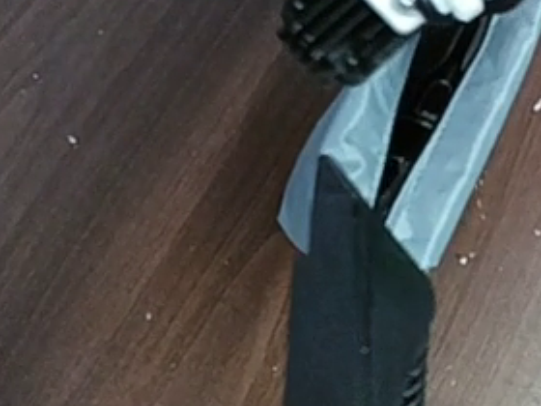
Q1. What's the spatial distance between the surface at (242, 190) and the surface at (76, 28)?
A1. about 0.156 m

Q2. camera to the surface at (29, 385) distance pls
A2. about 0.331 m

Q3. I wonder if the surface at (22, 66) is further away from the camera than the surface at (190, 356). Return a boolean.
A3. true

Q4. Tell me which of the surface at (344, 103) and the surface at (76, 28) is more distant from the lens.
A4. the surface at (76, 28)

